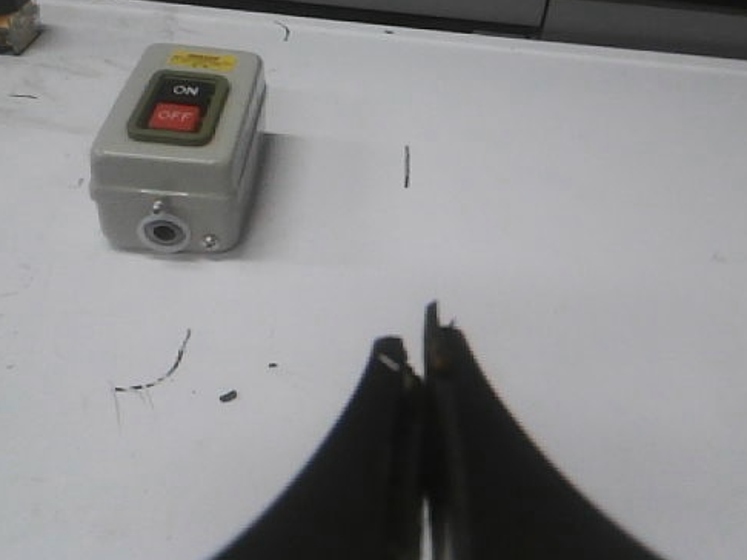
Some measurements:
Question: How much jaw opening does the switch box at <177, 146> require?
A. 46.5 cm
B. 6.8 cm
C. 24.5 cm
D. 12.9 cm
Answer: B.

